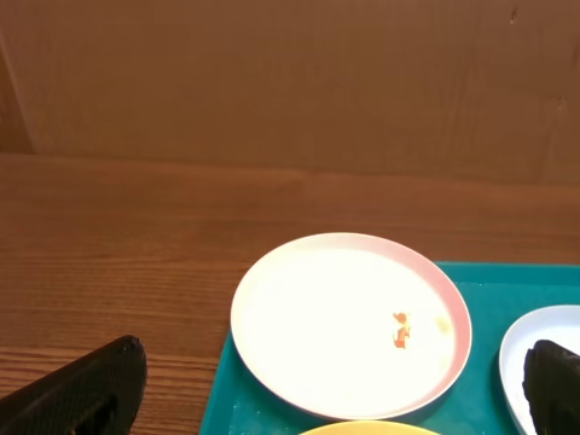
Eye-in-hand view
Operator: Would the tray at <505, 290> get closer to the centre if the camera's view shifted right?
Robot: yes
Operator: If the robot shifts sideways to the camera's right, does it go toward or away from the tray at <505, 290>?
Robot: toward
